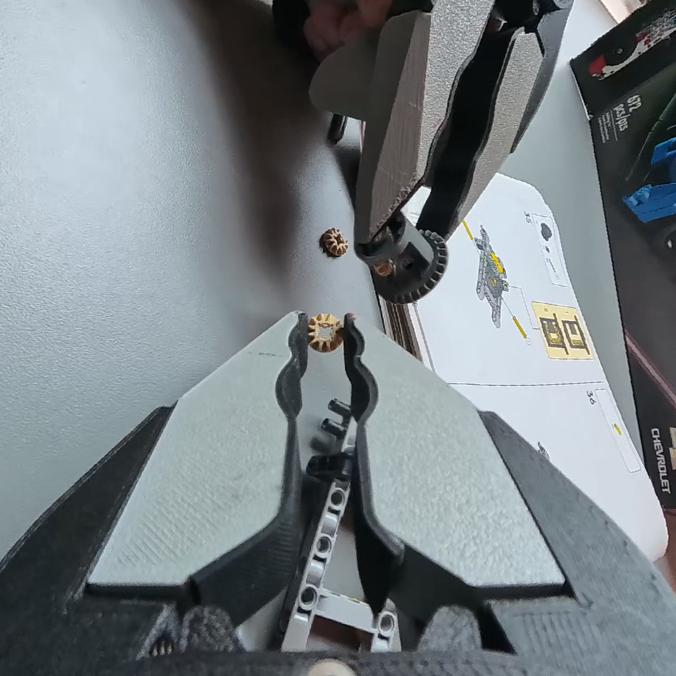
1. How far would I have to move to get from point x=164, y=195 to point x=203, y=309 in a straight line, in cm? Roughly is fine.
4 cm
2. For this image, determine the depth of point x=87, y=603. Report lengths in cm. Roughly is fine.
6 cm
3. How much distance separates the camera from point x=135, y=396, in cm? Roughly is fine.
14 cm
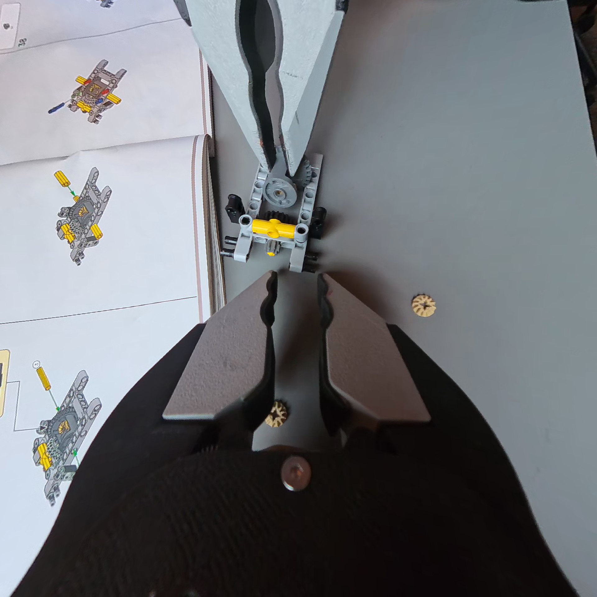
4. How far would I have to move to get from point x=172, y=387 to point x=442, y=81 in a straight line, in cm? Roughly is fine.
26 cm
5. For this image, determine the depth of point x=167, y=531. Report lengths in cm. Roughly is fine.
4 cm
6. How much distance separates the camera from point x=449, y=341, in cm? Roughly is fine.
14 cm
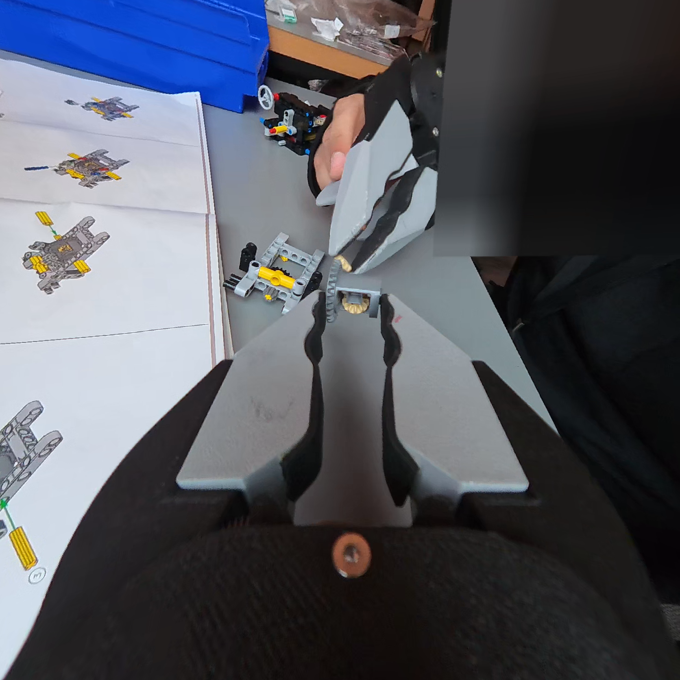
7. How far would I have to move to get from point x=129, y=491 to point x=175, y=298 in a straight line, in cm? Roughly is fine.
16 cm
8. For this image, determine the depth of point x=83, y=28. Report lengths in cm. Roughly is fine.
36 cm
9. How much distance separates the camera from point x=175, y=298, in cm? Roughly is fine.
21 cm
